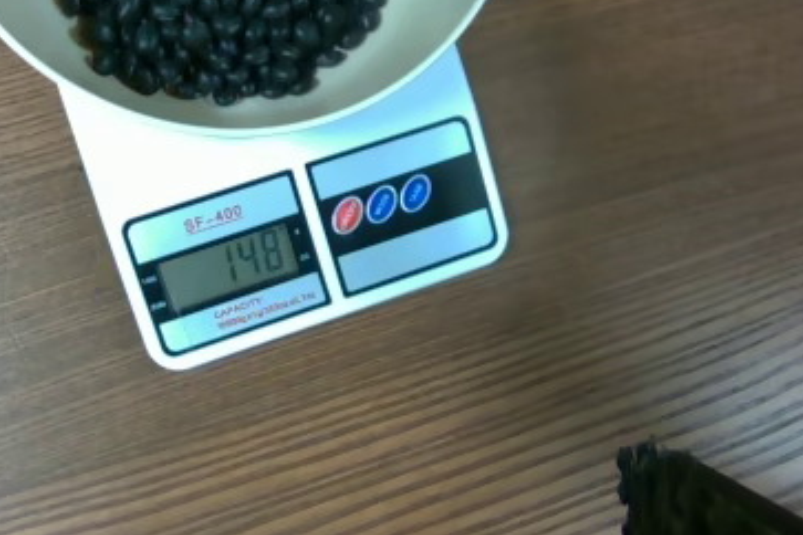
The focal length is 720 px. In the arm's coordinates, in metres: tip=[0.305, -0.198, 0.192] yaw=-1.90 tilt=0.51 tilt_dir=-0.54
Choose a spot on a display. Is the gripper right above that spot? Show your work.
Display: at (222, 270)
Going straight down, the gripper lands at: (252, 331)
Offset right in the picture ≈ -0.012 m
Offset up in the picture ≈ 0.025 m
Picture right, in the arm's axes = (cos(yaw), sin(yaw)) = (cos(-1.90), sin(-1.90)) = (-0.323, -0.946)
Picture up, in the arm's axes = (-sin(yaw), cos(yaw)) = (0.946, -0.323)
Move = offset right × picture right + offset up × picture up = -0.012 × (-0.323, -0.946) + 0.025 × (0.946, -0.323) = (0.028, 0.003) m
Goal = tip + move = (0.305, -0.198) + (0.028, 0.003) = (0.333, -0.195) m
Length of the move = √(0.028² + 0.003²) = 0.028 m
Lined up (within 0.02 m)? 0.028 ≥ 0.02, so no
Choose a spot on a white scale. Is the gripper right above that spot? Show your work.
White scale: at (275, 233)
Going straight down, the gripper lands at: (252, 331)
Offset right in the picture ≈ 0.009 m
Offset up in the picture ≈ 0.039 m
Picture right, in the arm's axes = (cos(yaw), sin(yaw)) = (cos(-1.90), sin(-1.90)) = (-0.323, -0.946)
Picture up, in the arm's axes = (-sin(yaw), cos(yaw)) = (0.946, -0.323)
Move = offset right × picture right + offset up × picture up = 0.009 × (-0.323, -0.946) + 0.039 × (0.946, -0.323) = (0.034, -0.021) m
Goal = tip + move = (0.305, -0.198) + (0.034, -0.021) = (0.339, -0.219) m
Length of the move = √(0.034² + (-0.021)²) = 0.040 m
Lined up (within 0.02 m)? 0.040 ≥ 0.02, so no
